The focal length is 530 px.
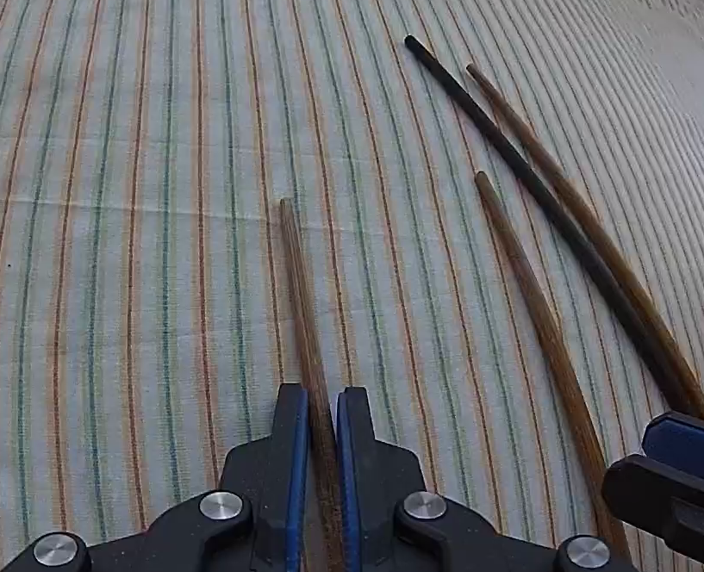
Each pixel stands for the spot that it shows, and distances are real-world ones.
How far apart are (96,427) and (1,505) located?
32mm

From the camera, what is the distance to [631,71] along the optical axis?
26.4 centimetres

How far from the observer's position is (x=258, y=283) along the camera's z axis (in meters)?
0.141

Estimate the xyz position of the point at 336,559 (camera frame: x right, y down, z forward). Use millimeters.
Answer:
(-3, 68, 119)

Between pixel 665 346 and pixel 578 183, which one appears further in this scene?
pixel 578 183

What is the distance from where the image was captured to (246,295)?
13.9 centimetres

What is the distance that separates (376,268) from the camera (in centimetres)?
15.5

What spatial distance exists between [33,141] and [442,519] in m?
0.145

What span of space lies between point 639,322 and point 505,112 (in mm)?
98

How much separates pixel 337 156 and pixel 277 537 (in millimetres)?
122

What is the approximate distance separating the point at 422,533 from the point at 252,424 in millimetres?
62

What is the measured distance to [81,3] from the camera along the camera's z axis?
15.7cm

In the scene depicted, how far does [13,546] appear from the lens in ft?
0.307

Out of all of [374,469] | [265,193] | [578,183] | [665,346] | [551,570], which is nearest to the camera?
[551,570]

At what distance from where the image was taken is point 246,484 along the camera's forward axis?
88 millimetres

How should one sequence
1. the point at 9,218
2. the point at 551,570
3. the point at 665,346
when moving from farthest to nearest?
the point at 665,346
the point at 9,218
the point at 551,570

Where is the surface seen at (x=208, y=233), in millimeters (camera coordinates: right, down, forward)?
(-39, -14, 142)

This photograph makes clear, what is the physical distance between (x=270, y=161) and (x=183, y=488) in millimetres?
97

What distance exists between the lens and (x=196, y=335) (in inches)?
5.11

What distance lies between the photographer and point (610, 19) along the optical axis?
286mm

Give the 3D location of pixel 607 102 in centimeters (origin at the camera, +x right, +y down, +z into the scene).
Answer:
(13.2, -9.2, 23.8)

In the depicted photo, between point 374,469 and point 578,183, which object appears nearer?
point 374,469

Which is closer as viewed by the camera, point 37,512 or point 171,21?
point 37,512
